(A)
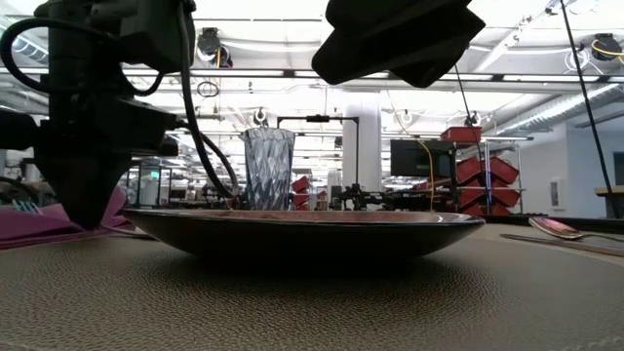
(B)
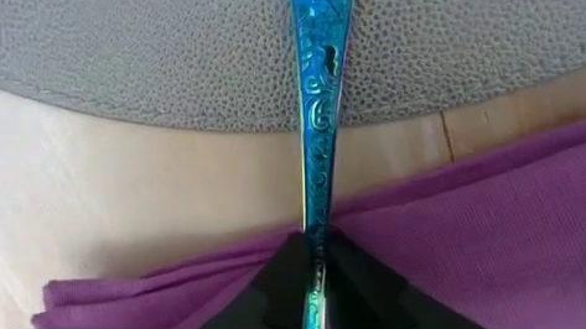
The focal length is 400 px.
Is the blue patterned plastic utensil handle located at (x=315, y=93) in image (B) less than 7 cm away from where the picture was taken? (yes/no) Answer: No.
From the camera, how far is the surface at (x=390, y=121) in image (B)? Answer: 9.8 cm.
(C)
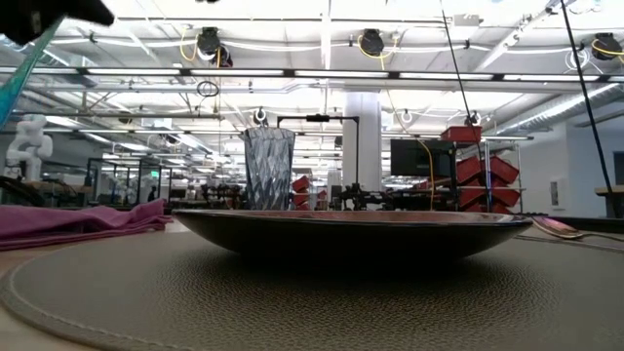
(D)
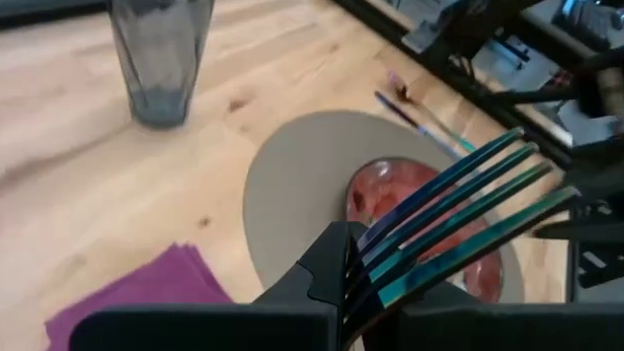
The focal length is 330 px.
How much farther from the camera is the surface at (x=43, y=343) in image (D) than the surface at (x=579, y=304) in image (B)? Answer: 12.5 cm.
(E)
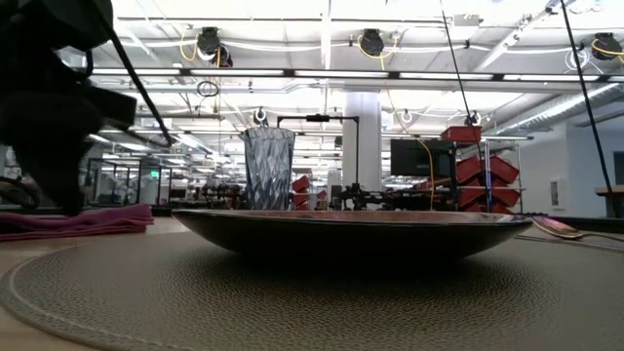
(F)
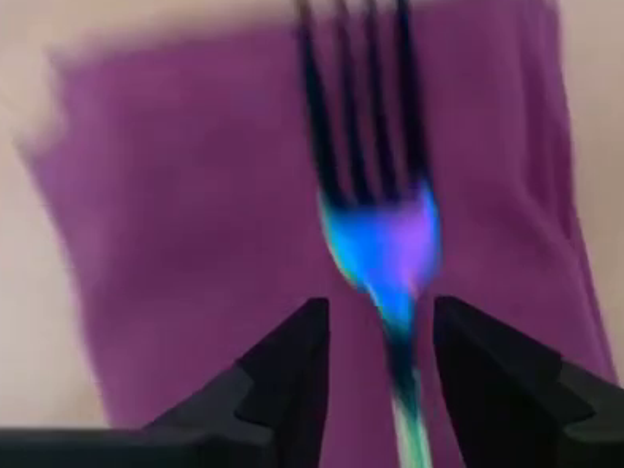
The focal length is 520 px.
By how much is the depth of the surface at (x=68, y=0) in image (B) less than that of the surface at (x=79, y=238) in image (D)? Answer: 18.3 cm.
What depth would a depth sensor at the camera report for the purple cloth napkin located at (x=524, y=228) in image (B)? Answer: 9.9 cm.
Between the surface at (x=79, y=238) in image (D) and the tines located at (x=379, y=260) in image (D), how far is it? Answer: 29.3 cm.
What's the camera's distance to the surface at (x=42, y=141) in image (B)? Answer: 10.5 cm.
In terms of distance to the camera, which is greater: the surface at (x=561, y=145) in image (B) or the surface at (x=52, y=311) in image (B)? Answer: The surface at (x=52, y=311) in image (B).
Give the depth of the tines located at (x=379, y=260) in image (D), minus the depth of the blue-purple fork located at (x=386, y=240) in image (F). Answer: -4.4 cm.
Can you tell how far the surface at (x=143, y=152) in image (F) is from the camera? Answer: 12.4 cm.
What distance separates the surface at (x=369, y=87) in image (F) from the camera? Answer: 12.1 cm.
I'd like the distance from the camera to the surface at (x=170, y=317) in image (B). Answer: 11.1 cm.
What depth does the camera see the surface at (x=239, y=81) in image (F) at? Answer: 12.2 cm.
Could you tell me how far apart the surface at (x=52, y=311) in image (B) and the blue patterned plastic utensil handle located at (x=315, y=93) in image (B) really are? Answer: 10.1 cm.
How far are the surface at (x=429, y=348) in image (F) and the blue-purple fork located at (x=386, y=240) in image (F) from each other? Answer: 2.8 cm.
